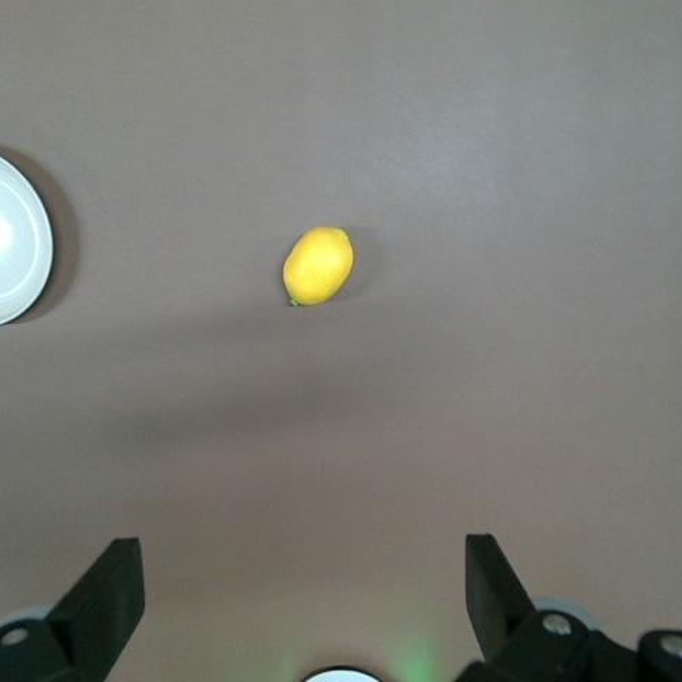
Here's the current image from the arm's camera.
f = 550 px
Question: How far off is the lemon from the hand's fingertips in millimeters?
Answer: about 409 mm

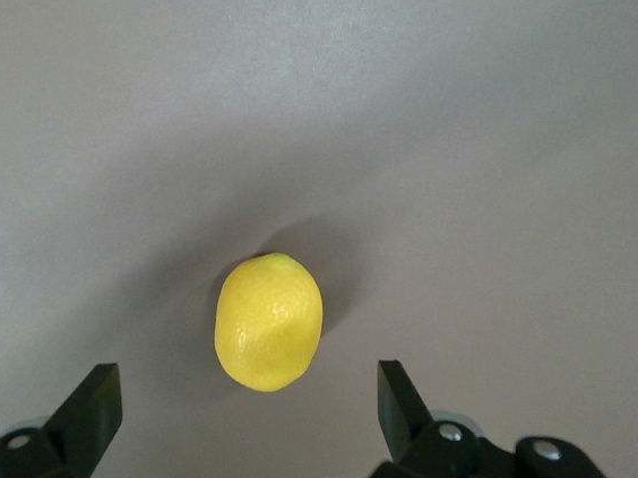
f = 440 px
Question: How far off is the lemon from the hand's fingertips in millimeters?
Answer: about 74 mm

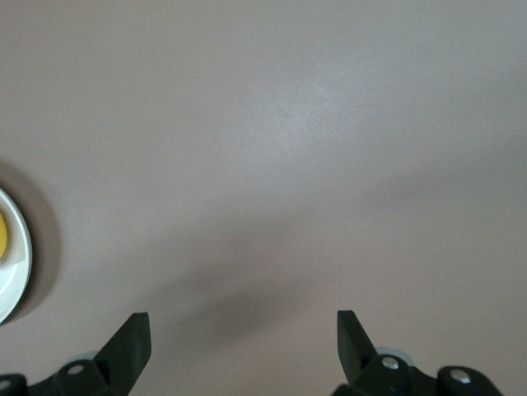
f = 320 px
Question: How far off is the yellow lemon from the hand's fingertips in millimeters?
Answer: about 324 mm

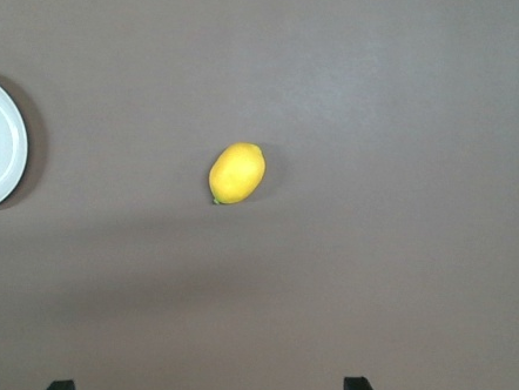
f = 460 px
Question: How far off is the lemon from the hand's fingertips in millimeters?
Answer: about 429 mm

